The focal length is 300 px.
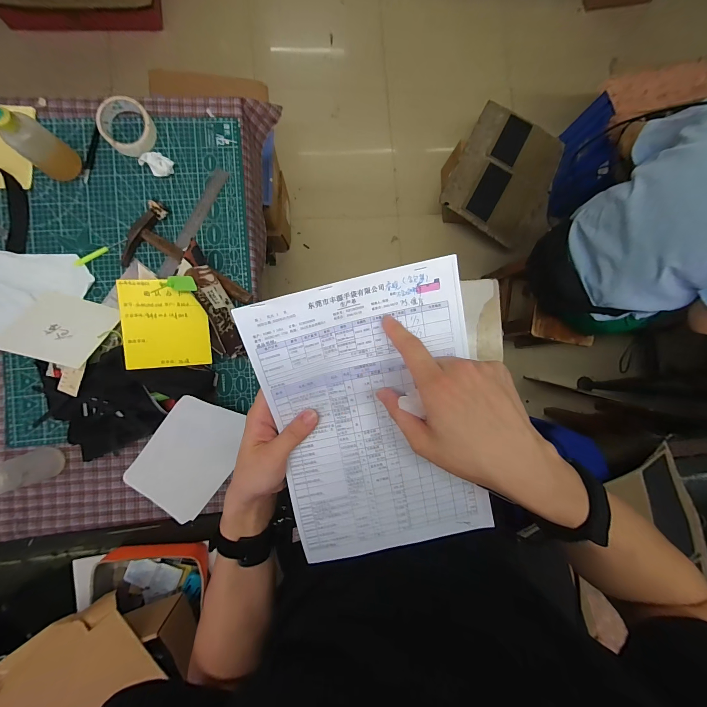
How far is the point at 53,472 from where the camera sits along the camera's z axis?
1.824ft

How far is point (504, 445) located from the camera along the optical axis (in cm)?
22.8

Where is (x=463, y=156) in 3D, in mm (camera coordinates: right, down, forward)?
(441, -789, 1220)

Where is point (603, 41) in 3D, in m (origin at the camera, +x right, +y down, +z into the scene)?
(1.184, -1.478, 1.446)

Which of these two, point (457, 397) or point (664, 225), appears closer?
point (457, 397)

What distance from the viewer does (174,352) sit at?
52.4 centimetres

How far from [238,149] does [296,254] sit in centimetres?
77.5

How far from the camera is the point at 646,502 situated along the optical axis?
1.991 ft

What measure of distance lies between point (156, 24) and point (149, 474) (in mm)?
1893

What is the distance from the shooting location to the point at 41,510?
0.561m

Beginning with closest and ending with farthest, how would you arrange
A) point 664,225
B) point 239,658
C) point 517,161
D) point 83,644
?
point 239,658 → point 83,644 → point 664,225 → point 517,161

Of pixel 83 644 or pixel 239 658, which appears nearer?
pixel 239 658

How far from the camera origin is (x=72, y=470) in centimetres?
56.6

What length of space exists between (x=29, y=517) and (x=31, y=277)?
0.438m

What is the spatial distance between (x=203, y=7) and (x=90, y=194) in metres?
1.469

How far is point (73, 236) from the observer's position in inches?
22.47

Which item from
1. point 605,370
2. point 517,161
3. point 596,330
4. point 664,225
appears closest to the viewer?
point 664,225

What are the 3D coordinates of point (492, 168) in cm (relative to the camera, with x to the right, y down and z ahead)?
(55.6, -73.8, 121.6)

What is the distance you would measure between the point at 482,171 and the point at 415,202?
0.948 feet

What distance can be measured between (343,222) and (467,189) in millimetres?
526

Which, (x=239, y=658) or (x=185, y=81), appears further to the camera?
(x=185, y=81)

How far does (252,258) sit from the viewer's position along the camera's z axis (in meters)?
0.604

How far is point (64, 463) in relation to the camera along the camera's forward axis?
56.3cm
